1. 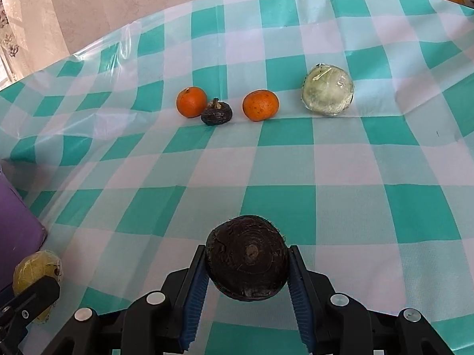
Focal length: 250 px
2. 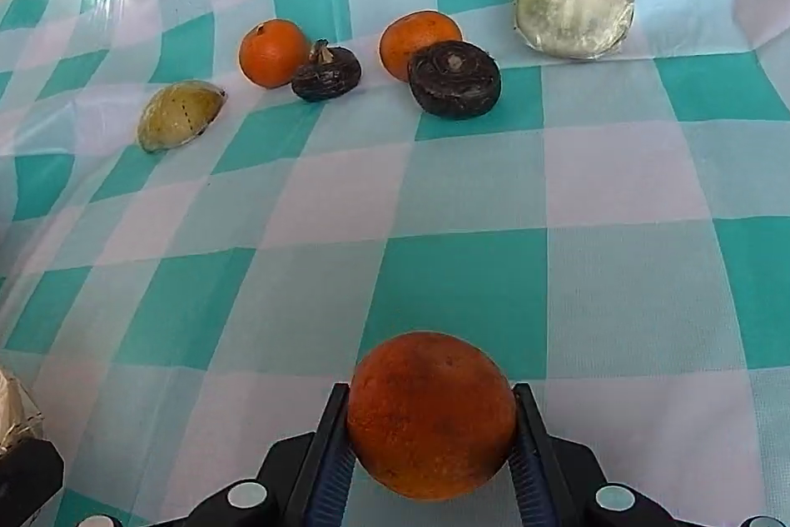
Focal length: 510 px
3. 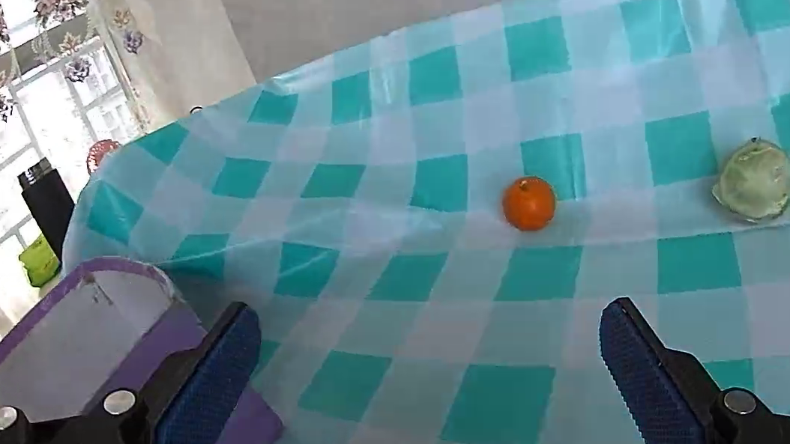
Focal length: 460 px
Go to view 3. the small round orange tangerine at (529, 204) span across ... 5cm
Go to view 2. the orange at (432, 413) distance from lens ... 10cm
